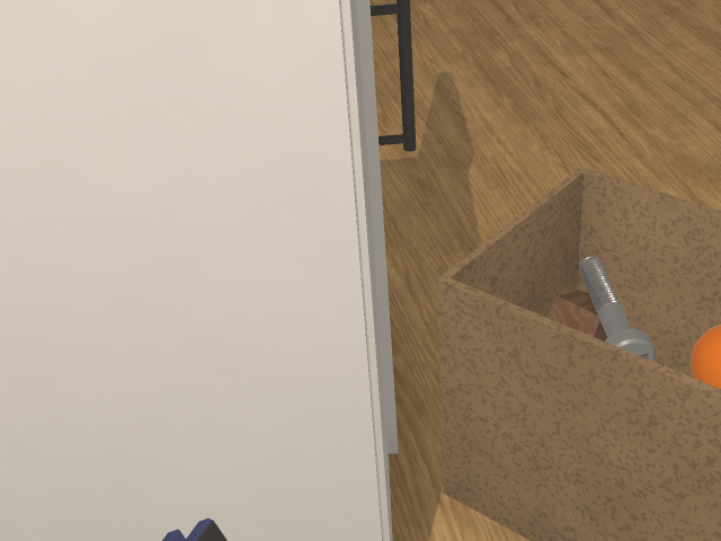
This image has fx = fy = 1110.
Query: Tell which is farther away: the spot at pixel column 45, row 388 or the spot at pixel column 559, row 151.
Result: spot at pixel column 559, row 151
Query: Ranking the spot at pixel column 685, row 296 and the spot at pixel column 629, row 514 by distance from the camera, which comes out farther?
Result: spot at pixel column 685, row 296
Query: Estimate how far the spot at pixel column 642, row 278 lies from the bolt at column 613, row 311 in the physical scene. In cm, please. Leave out the unit.
Result: 9.6
Query: Looking at this photo, is the spot at pixel column 642, row 278 or the spot at pixel column 25, row 64 farther from where the picture was taken?
Result: spot at pixel column 642, row 278
